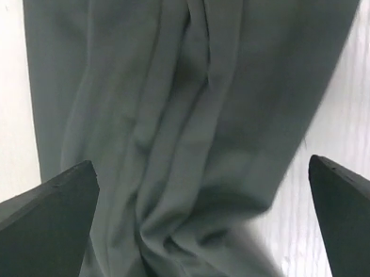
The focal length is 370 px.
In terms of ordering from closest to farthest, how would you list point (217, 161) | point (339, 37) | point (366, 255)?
point (366, 255), point (339, 37), point (217, 161)

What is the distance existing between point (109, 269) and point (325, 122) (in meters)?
0.18

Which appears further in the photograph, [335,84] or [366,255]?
[335,84]

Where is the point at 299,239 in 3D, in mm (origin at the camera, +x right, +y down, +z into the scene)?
(77, 68, 247)

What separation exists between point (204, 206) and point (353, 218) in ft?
0.45

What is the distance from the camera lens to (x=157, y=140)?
23.3 cm

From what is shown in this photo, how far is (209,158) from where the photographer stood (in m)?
0.23

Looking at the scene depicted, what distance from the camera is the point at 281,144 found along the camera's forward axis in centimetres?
22.0

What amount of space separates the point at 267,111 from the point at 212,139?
1.44 inches

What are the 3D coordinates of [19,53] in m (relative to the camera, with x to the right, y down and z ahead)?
(-0.110, -0.056, 0.247)

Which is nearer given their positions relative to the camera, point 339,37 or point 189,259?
point 339,37

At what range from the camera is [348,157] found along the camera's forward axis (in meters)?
0.22

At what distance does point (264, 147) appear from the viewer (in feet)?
0.73

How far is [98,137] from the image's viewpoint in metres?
0.24

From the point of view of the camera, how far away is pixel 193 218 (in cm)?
24.0

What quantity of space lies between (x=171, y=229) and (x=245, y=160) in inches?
2.69

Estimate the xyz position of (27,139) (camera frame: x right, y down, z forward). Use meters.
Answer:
(-0.113, 0.000, 0.269)

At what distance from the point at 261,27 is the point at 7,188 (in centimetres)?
22.2

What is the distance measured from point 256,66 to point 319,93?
40mm

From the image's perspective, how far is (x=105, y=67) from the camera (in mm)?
222

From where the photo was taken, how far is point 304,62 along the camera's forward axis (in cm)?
19.9

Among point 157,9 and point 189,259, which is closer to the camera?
point 157,9

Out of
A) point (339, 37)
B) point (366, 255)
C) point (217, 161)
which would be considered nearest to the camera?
point (366, 255)
